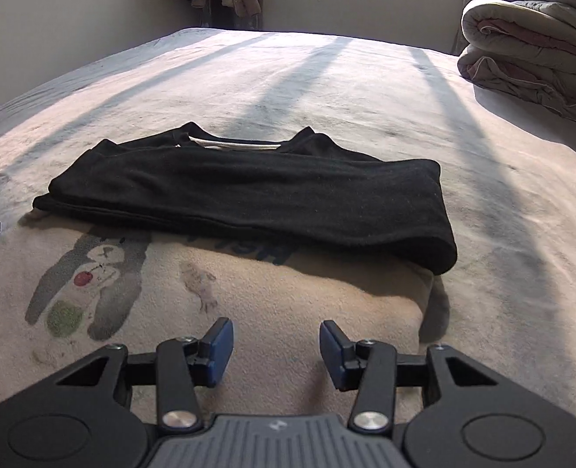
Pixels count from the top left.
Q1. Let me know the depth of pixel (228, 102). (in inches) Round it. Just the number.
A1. 20

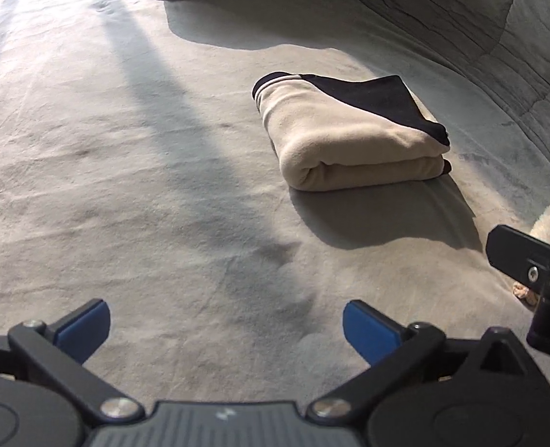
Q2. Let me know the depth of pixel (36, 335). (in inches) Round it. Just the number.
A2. 3

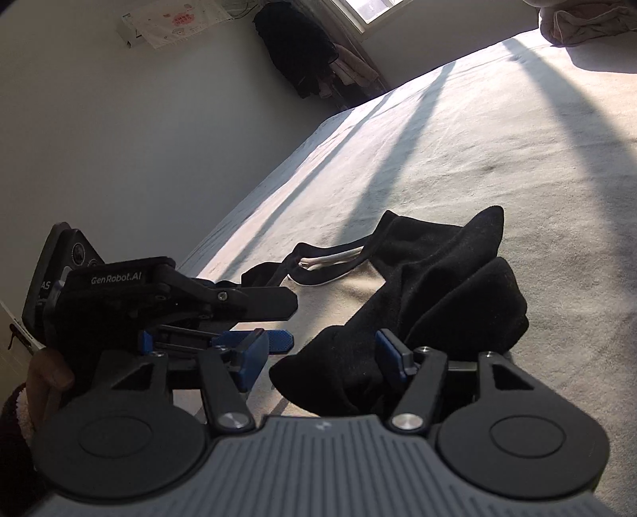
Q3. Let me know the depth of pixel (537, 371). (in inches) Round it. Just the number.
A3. 4

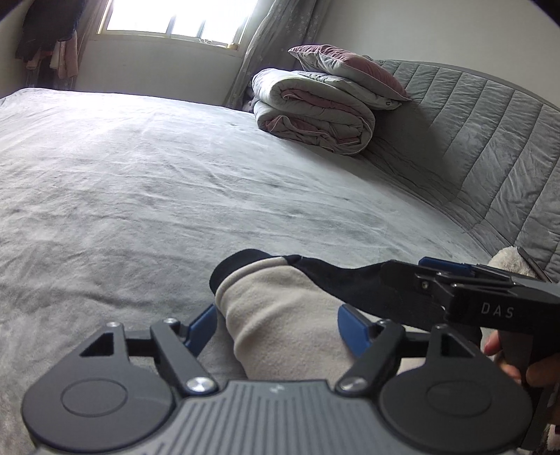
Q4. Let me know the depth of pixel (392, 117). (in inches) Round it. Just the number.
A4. 42

